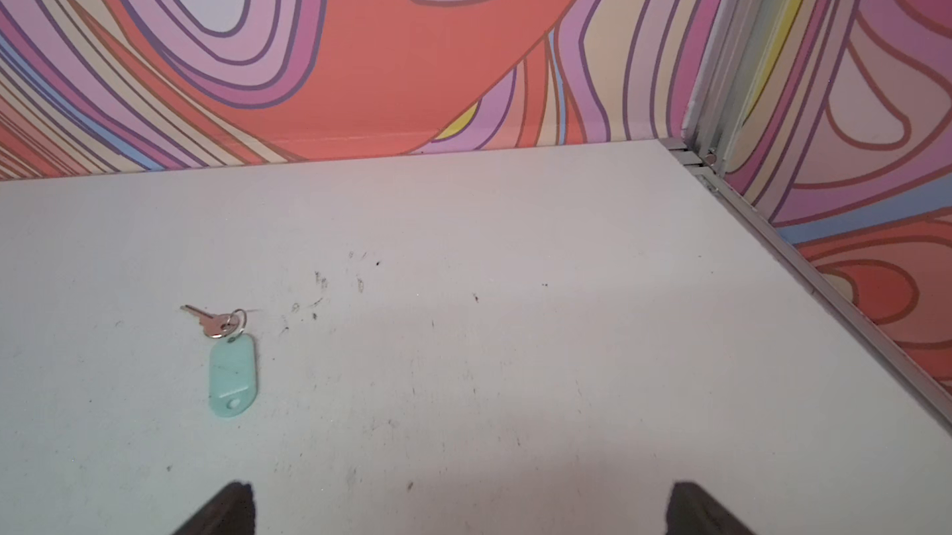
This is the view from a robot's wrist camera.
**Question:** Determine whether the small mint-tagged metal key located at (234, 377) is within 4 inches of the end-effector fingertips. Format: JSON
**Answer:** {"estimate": false}

